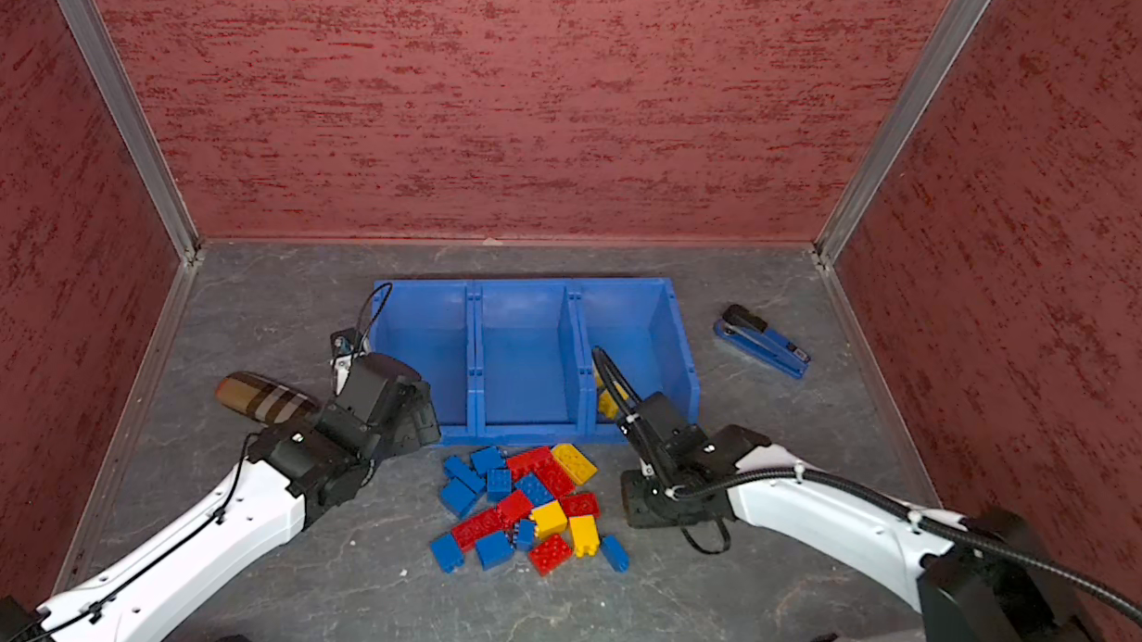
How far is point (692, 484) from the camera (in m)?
0.632
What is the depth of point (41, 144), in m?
0.866
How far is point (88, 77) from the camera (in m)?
0.973
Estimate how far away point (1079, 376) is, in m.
0.752
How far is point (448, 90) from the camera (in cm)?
101.7
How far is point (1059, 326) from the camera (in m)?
0.780
